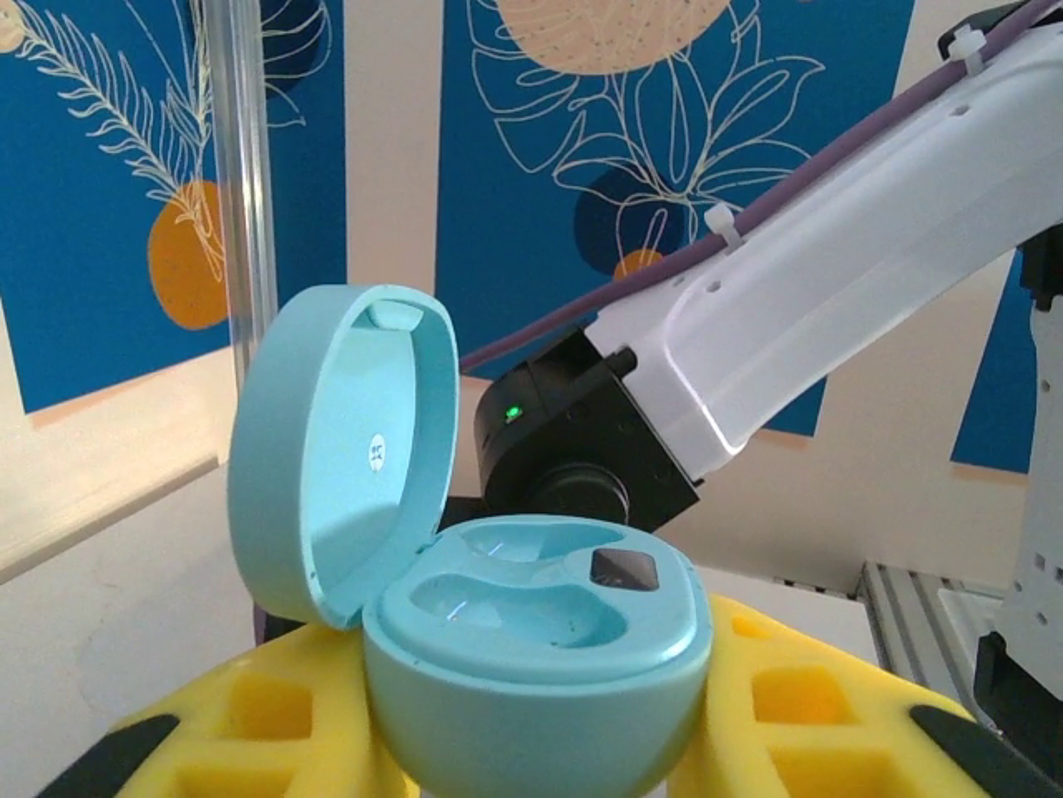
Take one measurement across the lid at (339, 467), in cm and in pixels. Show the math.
Actual span ≈ 4.1 cm
Edge pixels: (314, 620), (369, 287)
Span in pixels = √((369 − 314)² + (620 − 287)²) = 338 px
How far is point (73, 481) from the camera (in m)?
0.613
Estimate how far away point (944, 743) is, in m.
0.061
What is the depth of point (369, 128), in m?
0.694
